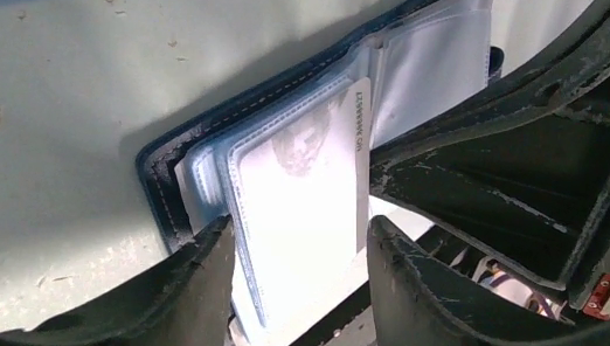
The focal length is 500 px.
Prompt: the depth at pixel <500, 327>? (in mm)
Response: roughly 69 mm

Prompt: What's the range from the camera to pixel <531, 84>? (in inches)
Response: roughly 5.9 in

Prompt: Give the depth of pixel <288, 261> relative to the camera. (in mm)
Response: roughly 175 mm

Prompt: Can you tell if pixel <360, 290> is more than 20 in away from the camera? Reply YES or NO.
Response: NO

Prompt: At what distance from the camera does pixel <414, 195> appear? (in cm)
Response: roughly 18.5 cm

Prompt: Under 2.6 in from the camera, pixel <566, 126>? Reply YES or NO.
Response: NO

